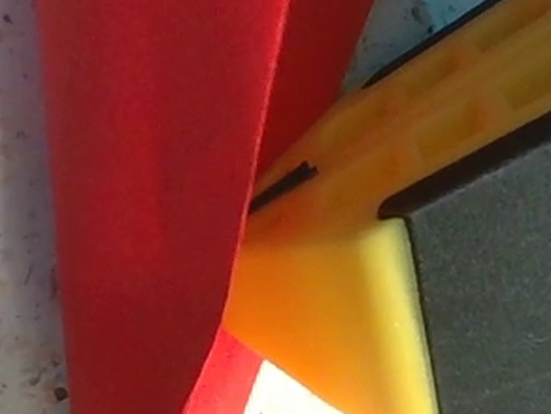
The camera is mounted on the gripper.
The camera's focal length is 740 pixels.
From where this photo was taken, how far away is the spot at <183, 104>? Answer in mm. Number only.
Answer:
80
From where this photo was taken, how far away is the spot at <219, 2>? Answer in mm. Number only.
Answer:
77
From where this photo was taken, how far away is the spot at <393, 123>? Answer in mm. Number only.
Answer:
104
